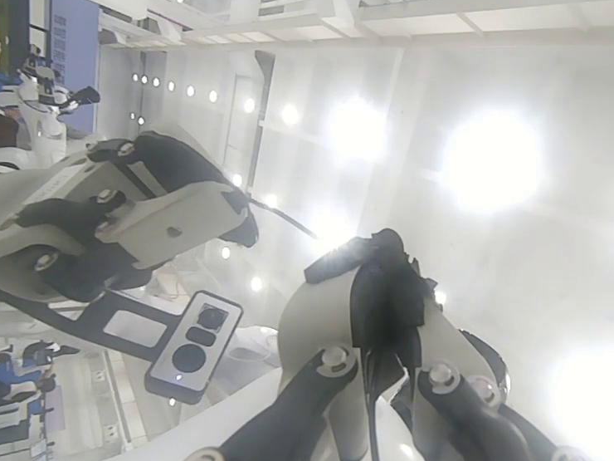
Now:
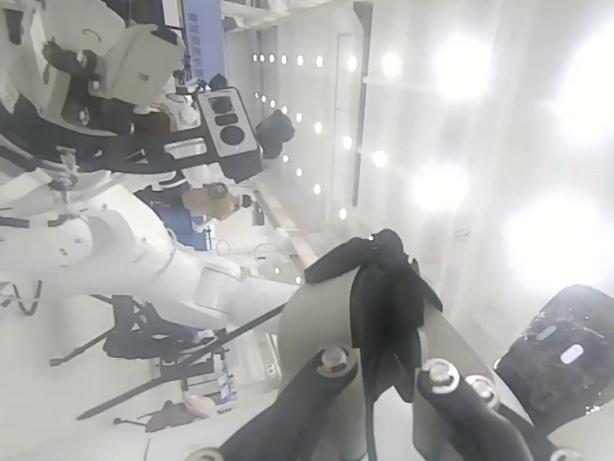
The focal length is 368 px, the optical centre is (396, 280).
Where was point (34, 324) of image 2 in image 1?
out of view
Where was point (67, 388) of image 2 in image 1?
out of view
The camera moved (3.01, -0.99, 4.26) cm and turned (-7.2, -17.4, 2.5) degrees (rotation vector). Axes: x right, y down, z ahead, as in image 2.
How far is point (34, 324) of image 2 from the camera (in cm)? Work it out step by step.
In image 1: out of view, so can't triangulate
Estimated depth: about 193.2 cm
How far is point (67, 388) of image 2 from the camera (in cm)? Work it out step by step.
In image 1: out of view, so can't triangulate
Estimated depth: about 214.6 cm
